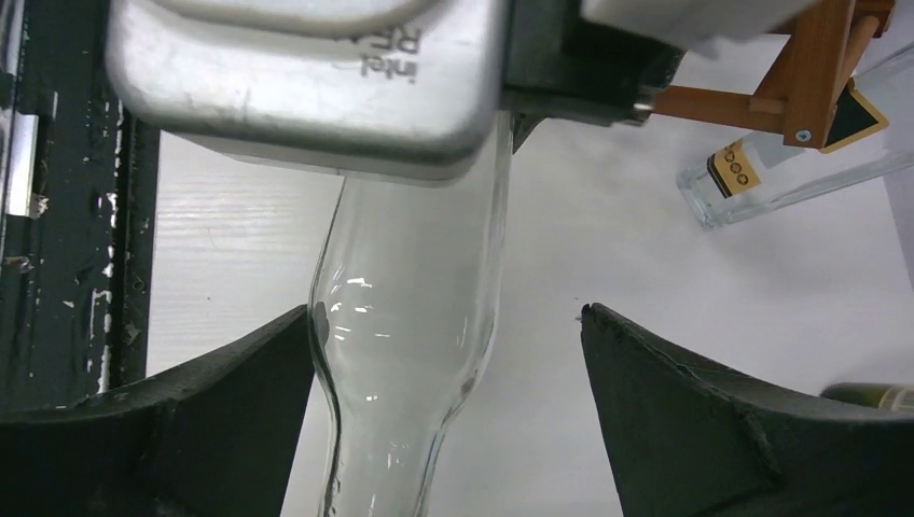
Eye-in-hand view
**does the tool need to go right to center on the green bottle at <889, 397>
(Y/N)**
Y

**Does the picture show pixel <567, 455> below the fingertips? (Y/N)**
Y.

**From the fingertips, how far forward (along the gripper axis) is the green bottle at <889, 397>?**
Estimated 0.067 metres.

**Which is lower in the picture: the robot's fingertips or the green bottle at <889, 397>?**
The green bottle at <889, 397> is lower in the picture.

